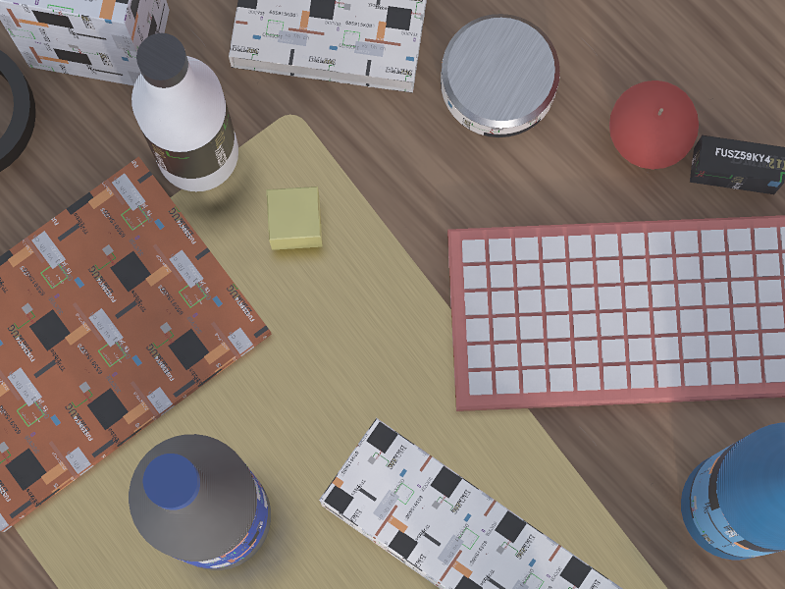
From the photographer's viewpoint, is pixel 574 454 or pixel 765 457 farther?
pixel 574 454

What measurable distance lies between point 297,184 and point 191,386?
0.547ft

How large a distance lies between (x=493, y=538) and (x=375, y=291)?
0.207 meters

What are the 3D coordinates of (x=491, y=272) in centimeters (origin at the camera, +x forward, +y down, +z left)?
(137.1, -1.6, -7.0)

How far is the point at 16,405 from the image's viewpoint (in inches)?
53.40

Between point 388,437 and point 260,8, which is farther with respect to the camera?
point 260,8

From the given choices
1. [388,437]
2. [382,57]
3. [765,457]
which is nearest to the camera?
[765,457]

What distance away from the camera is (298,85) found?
55.61 inches

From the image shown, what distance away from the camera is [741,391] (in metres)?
1.359

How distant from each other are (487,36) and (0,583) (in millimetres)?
518

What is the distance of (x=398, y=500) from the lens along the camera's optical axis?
50.97 inches

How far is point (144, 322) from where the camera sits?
1.367m

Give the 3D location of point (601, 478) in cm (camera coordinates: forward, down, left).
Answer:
(136.2, 13.0, -14.7)

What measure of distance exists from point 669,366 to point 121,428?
0.388 m

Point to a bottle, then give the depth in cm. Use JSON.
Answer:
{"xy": [183, 115], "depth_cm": 123.7}

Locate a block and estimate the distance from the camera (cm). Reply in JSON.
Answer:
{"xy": [293, 218], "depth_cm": 135.7}

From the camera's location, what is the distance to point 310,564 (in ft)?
4.430

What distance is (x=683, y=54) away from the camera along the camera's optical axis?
1418 millimetres

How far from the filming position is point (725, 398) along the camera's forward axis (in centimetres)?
136.0
